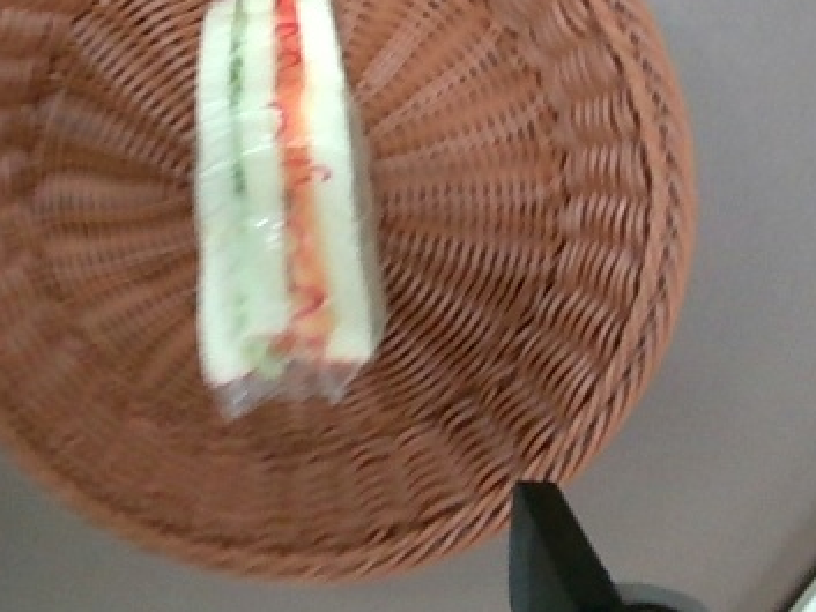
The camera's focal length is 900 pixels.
In which lateral direction, left or right, does the basket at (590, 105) sit relative to the gripper?
right
How far off are the gripper fingertips from the sandwich (cm)?
12.5 centimetres
How far does the arm still need to advance before the fingertips are even with the basket (cm)?
17.6 centimetres
